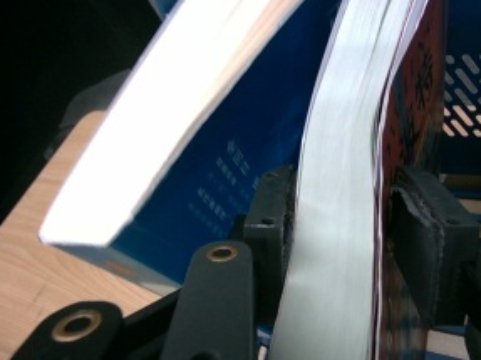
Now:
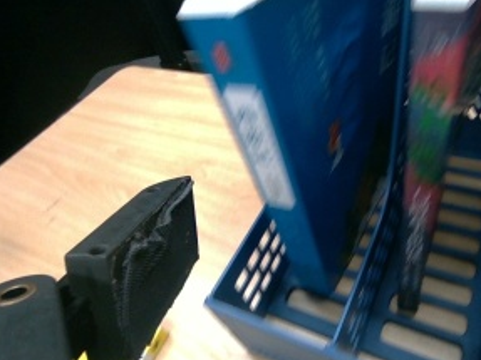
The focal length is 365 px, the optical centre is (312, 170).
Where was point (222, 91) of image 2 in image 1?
[138, 282]
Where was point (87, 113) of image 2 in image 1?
[56, 176]
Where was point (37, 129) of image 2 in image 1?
[27, 170]
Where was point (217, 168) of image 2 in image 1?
hidden
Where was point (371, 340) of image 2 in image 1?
out of view
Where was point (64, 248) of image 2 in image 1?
hidden
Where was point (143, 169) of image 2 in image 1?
hidden
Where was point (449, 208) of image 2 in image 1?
hidden
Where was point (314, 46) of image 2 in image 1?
[246, 184]
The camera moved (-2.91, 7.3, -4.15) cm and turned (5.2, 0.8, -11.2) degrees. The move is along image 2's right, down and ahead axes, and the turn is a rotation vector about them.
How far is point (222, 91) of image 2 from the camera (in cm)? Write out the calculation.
In image 1: (138, 282)
Lens distortion: small
Corrected for the turn = (138, 282) rotated by (-5.2, -0.8, 11.2) degrees = (104, 282)
Shift in y = 282 - 91 = 191 px
Pixels from centre = 282 - 170 = 112 px
Depth = (focal length × move down - pixels from centre × move ahead) / shift = (365 × 7.3 - 112 × (-4.15)) / 191 = (2664.5 - (-464.8)) / 191 = 3129.3 / 191 = 16.4 cm
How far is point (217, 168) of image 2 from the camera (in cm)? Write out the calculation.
In image 1: hidden, so can't triangulate
Depth ≈ 43.4 cm
